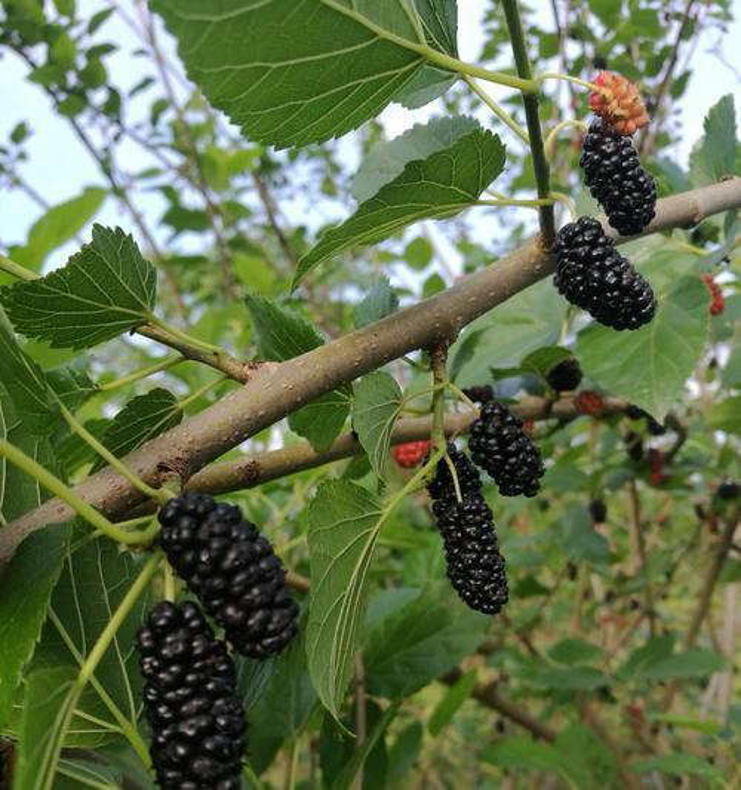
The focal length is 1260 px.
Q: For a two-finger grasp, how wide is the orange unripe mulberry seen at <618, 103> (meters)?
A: 0.009 meters
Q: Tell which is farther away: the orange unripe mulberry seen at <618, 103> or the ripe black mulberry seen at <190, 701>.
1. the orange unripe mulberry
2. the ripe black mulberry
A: 1
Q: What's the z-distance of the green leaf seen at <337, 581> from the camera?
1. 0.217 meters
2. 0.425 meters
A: 1
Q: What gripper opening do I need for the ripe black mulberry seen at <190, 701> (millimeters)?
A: 14 millimeters
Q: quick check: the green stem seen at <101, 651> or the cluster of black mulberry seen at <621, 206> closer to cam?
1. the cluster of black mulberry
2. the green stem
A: 2
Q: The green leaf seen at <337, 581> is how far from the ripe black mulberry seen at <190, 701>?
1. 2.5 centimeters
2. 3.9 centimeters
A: 2
